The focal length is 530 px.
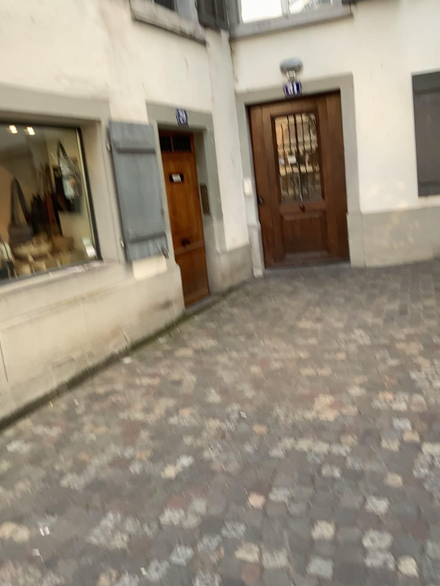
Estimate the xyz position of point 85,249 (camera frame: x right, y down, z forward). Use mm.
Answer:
(-1202, -392, 4725)

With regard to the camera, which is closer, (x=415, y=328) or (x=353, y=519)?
(x=353, y=519)

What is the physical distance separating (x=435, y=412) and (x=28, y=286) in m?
2.77

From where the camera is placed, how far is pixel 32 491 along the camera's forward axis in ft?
8.81

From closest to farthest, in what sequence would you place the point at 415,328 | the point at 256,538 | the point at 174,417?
1. the point at 256,538
2. the point at 174,417
3. the point at 415,328

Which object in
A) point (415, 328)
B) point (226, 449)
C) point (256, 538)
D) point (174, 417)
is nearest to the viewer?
point (256, 538)

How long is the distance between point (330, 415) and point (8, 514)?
5.70ft

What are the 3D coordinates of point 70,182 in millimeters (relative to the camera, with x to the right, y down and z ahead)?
(-1322, -980, 4674)

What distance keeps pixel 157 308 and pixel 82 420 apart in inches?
68.6

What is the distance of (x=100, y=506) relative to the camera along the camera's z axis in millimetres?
2491

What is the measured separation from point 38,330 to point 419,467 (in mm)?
2620

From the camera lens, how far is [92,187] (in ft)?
15.0

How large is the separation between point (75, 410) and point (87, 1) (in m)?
3.23

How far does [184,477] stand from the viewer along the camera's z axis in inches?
104

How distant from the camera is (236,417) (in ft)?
10.4

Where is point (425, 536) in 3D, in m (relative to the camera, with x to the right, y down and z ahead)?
(0.79, 0.94, 2.05)

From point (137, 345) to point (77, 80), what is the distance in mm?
2268

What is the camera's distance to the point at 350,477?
2.46 meters

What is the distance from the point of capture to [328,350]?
3.97 m

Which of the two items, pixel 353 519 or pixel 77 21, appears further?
pixel 77 21

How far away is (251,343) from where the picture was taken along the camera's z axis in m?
4.40

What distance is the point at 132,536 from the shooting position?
2.26 m

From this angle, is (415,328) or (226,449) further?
(415,328)
